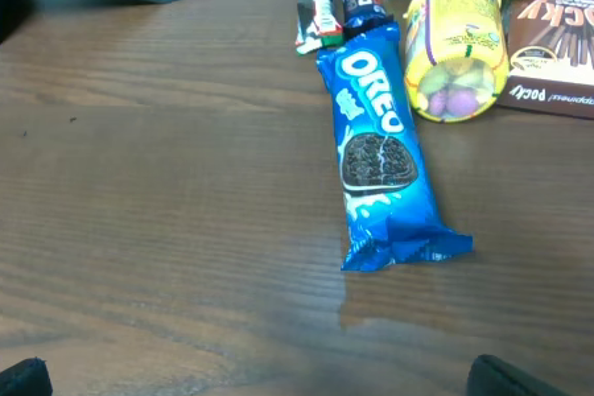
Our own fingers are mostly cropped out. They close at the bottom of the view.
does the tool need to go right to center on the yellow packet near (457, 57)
Yep.

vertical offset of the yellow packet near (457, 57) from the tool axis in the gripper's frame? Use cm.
You'd move 6.3 cm up.

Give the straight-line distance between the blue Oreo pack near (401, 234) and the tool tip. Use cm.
Something like 12.8 cm.

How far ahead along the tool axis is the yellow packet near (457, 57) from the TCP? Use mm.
That'd be 181 mm.

